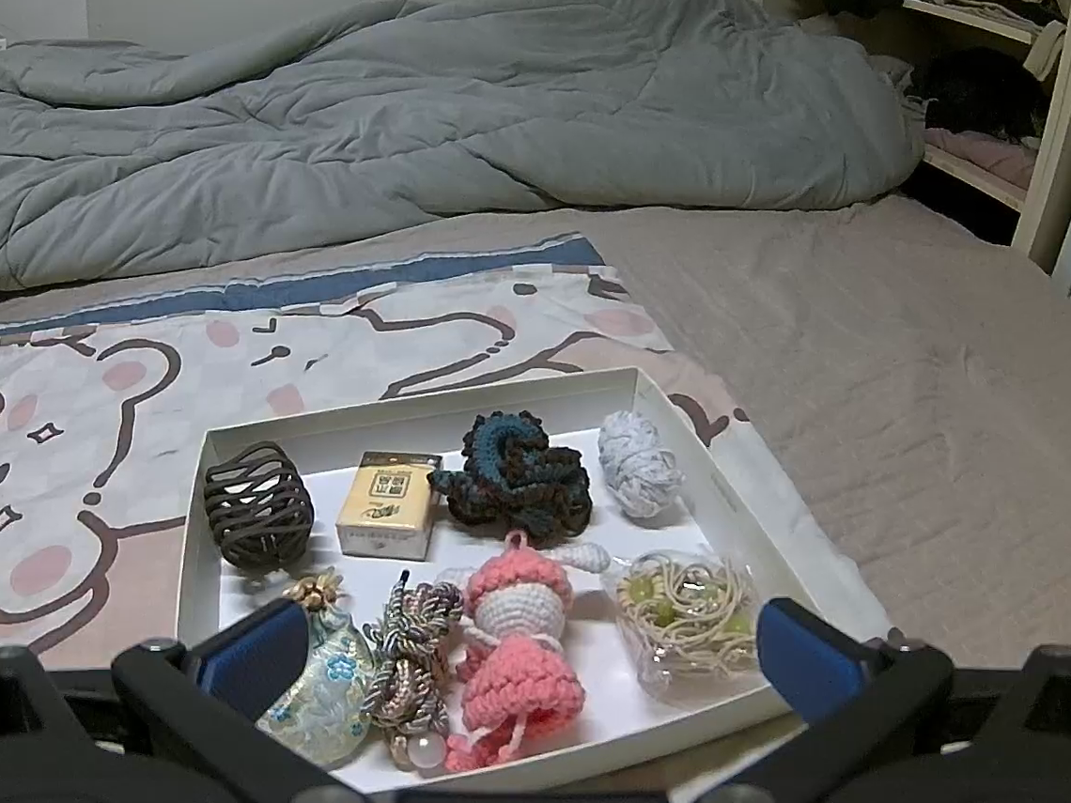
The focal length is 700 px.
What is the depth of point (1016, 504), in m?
0.479
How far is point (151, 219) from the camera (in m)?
0.722
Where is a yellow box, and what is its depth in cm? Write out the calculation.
Location: (388, 503)
Edge pixels: (344, 500), (434, 510)
Apparent span = sqrt((434 - 344)^2 + (510 - 500)^2) = 91 px
True span: about 5.6 cm
Distance = focal length * true span / apparent span = 700 * 5.6 / 91 = 43.1 cm
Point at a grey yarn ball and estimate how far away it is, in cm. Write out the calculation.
Location: (642, 475)
Edge pixels: (604, 481), (665, 448)
Apparent span = sqrt((665 - 604)^2 + (481 - 448)^2) = 69 px
True span: about 4.4 cm
Distance = focal length * true span / apparent span = 700 * 4.4 / 69 = 44.6 cm
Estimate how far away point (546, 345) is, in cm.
59.9
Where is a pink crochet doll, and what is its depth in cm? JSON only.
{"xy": [519, 649], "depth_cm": 31.0}
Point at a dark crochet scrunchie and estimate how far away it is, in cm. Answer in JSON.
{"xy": [515, 475], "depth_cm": 40.4}
